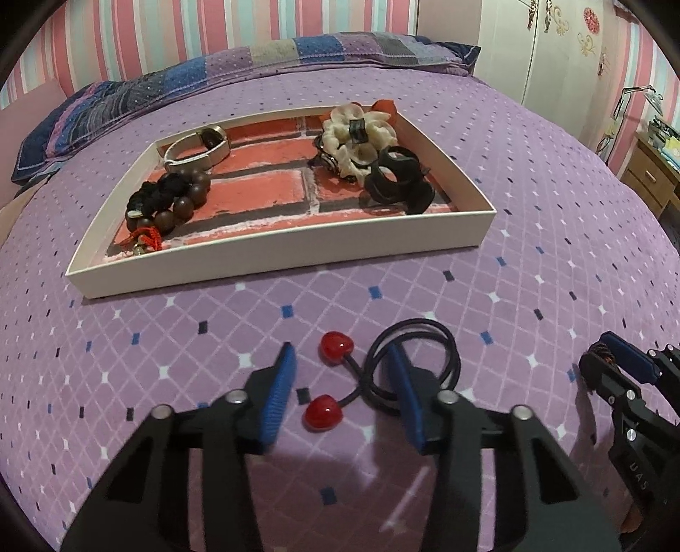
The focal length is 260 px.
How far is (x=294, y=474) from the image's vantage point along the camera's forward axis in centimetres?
9.1

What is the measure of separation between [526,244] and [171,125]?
0.637 metres

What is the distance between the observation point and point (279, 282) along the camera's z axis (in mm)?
161

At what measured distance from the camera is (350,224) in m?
0.143

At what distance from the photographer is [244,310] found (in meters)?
0.148

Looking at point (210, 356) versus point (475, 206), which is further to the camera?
point (475, 206)

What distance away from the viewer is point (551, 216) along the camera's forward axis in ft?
0.692

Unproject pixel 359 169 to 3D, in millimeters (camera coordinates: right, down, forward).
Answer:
(16, -94, 211)

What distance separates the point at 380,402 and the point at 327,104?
45.4cm

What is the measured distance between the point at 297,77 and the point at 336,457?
87.1cm

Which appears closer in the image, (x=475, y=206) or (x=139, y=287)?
(x=139, y=287)

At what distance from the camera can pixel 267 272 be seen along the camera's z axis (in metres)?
0.165

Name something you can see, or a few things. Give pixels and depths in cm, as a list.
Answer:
- bed (531, 237): 19.1 cm

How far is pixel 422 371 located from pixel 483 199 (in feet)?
0.463

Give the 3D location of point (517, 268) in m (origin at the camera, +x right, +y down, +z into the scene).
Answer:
(0.137, -0.008, 0.171)

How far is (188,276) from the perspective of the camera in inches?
5.92

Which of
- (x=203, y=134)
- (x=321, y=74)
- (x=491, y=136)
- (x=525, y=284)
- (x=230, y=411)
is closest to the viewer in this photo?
(x=230, y=411)

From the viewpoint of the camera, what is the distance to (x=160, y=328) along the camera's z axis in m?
0.136
